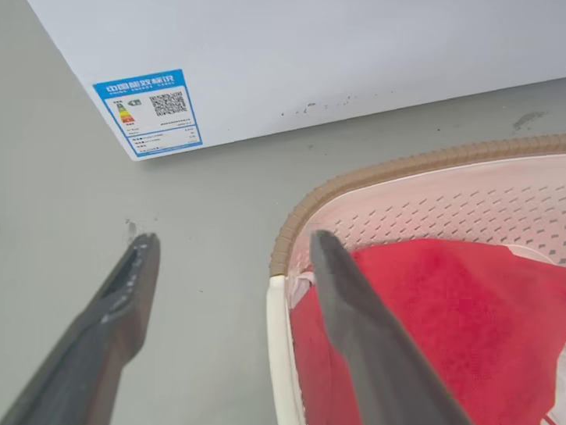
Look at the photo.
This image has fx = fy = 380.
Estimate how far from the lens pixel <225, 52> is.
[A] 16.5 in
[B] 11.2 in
B

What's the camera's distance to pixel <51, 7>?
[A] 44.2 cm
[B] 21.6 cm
B

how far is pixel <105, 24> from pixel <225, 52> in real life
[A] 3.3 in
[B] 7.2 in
A

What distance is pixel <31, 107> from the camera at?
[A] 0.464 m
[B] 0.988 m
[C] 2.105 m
A

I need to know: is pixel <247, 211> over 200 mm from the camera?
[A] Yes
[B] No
A

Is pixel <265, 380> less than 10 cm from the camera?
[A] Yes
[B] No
B

